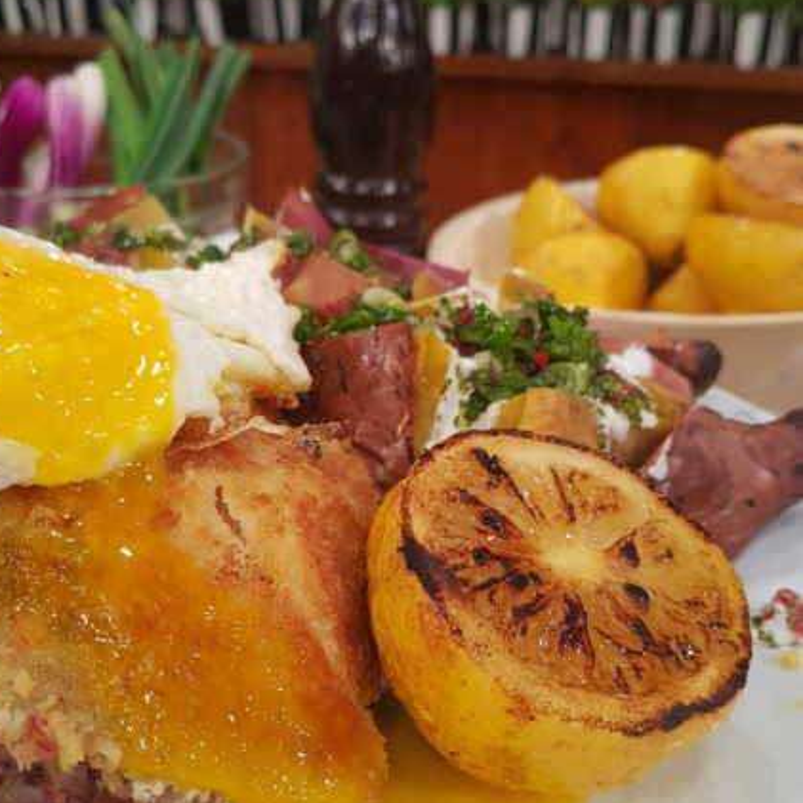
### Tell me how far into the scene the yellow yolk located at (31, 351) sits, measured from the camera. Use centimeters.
22.4 centimeters

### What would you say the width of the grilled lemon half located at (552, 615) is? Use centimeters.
5.8 centimeters

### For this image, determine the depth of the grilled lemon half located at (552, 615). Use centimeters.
21.8 centimeters

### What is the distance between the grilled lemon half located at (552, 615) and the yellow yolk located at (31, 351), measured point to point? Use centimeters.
8.5 centimeters

